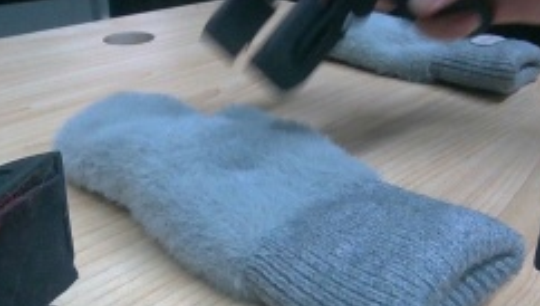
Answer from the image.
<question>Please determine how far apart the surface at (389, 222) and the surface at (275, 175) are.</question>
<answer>0.060 meters</answer>
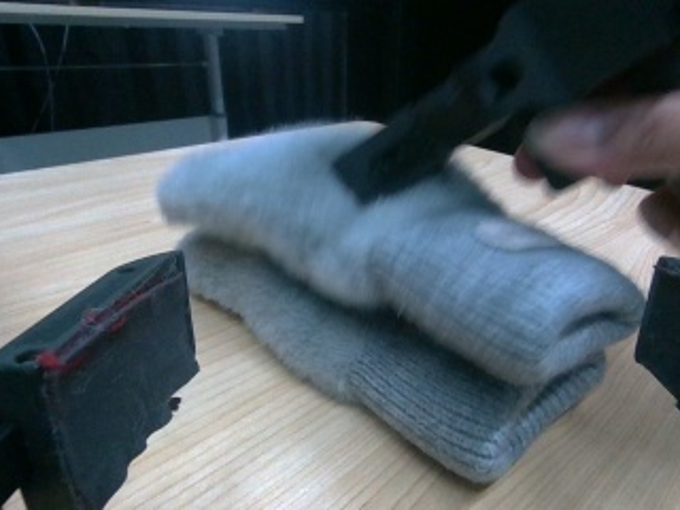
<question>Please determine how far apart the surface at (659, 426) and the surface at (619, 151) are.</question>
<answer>0.119 meters</answer>
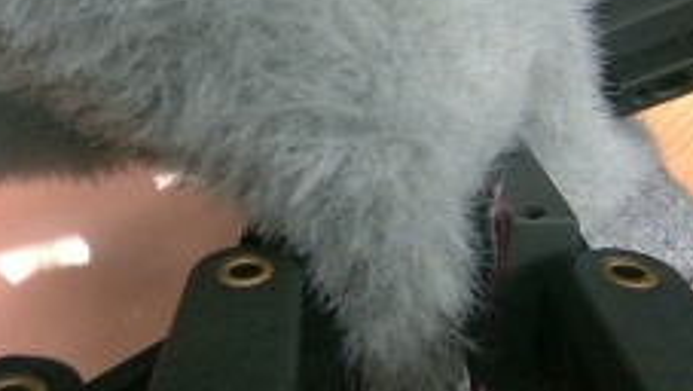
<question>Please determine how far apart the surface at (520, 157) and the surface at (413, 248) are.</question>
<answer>0.025 meters</answer>
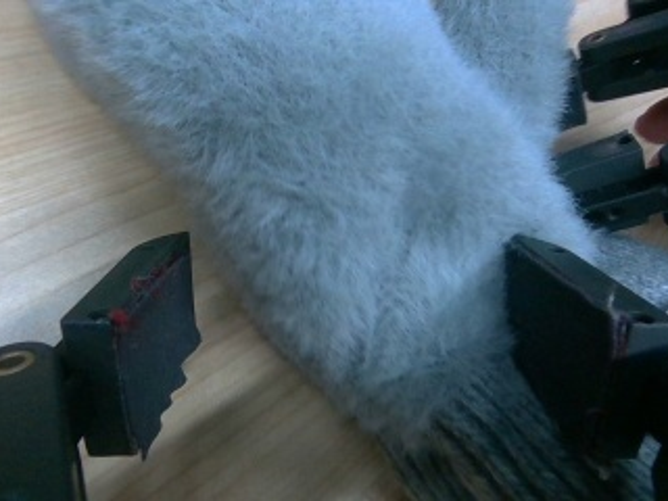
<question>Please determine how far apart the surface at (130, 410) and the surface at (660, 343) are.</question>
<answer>0.080 meters</answer>
